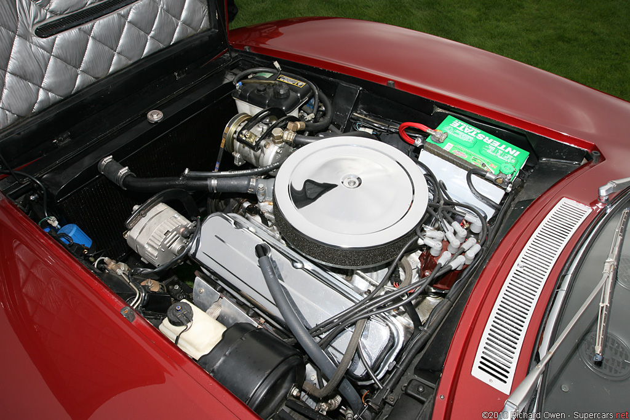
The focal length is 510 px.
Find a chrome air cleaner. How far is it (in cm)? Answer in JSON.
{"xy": [349, 202], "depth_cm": 115.1}
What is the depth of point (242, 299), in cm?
128.6
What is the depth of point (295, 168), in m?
1.227
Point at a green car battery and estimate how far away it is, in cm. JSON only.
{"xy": [476, 149], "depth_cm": 135.9}
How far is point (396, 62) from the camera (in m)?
1.609
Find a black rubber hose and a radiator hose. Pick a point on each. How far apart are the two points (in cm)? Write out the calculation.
Black rubber hose: pixel (301, 328), depth ~ 106.4 cm
Radiator hose: pixel (173, 181), depth ~ 129.8 cm
Gap in the image plane ~ 46.3 cm
Depth gap = 129.8 - 106.4 = 23.4 cm
Total distance = sqrt(gap in the image plane**2 + depth gap**2) = sqrt(46.3**2 + 23.4**2) = 51.9 cm
